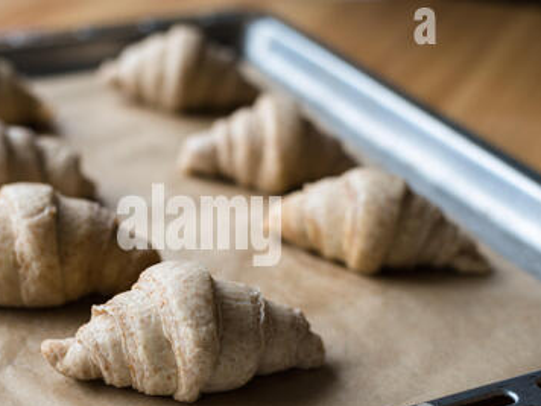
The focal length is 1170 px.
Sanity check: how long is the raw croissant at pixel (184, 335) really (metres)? 0.103 metres, roughly.
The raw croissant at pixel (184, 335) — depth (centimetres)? It's roughly 43.9 centimetres from the lens.
